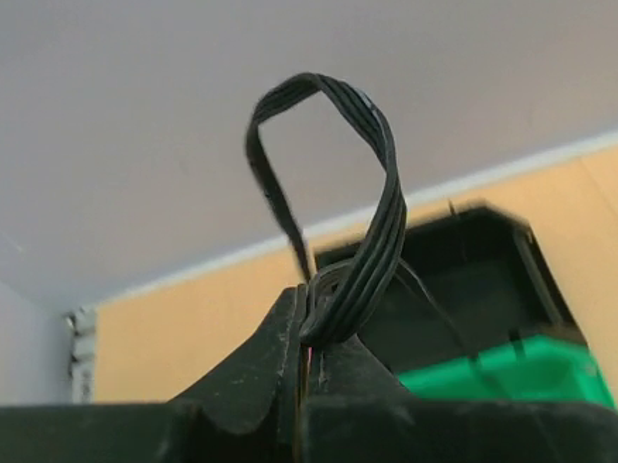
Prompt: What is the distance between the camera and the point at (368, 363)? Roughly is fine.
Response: around 93 mm

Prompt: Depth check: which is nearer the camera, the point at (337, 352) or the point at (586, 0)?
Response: the point at (337, 352)

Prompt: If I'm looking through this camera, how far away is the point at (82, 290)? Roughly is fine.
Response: around 576 mm

